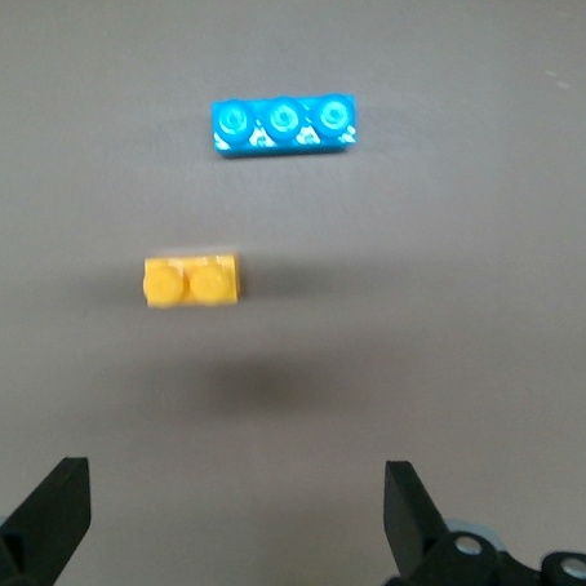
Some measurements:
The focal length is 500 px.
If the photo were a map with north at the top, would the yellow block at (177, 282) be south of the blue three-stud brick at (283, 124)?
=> yes
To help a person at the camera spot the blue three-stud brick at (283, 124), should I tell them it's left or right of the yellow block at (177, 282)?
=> right
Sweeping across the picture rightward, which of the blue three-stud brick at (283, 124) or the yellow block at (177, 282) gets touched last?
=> the blue three-stud brick
